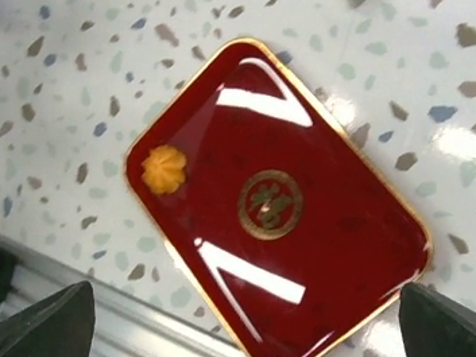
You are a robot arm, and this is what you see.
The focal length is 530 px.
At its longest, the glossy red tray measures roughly 9.4 inches.
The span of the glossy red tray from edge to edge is 6.6 inches.
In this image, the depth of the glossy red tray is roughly 16.5 inches.
